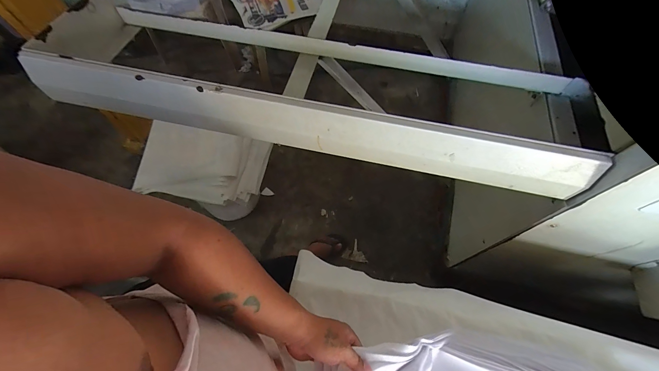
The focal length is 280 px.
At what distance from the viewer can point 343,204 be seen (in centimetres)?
130.2

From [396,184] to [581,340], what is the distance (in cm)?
86.4

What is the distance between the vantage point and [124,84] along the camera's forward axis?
0.521 meters

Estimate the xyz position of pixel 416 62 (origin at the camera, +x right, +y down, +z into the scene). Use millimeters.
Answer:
(204, -287, 645)

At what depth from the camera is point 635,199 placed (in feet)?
1.474

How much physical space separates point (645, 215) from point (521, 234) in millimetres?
209

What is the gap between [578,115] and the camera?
661 millimetres

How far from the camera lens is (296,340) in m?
0.366

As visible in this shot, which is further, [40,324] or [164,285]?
[164,285]

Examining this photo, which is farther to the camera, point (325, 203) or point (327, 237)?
point (325, 203)

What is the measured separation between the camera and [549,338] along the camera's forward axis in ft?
1.626

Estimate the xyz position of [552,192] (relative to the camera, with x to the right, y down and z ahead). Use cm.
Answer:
(41.9, 1.3, 52.0)

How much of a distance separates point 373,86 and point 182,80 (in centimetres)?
138.3

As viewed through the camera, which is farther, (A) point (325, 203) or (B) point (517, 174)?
(A) point (325, 203)

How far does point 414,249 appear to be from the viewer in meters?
1.150

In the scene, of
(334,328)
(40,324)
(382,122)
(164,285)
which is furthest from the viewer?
(382,122)

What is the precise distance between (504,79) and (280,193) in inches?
38.59

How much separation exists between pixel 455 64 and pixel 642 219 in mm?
452

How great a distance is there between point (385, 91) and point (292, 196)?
3.009 feet

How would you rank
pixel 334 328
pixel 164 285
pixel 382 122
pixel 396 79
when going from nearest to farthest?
pixel 164 285 < pixel 334 328 < pixel 382 122 < pixel 396 79

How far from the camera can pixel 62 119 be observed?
146.6 cm

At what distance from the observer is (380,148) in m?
0.516

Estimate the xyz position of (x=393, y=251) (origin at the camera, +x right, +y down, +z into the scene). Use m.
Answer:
(0.271, 0.279, 1.175)
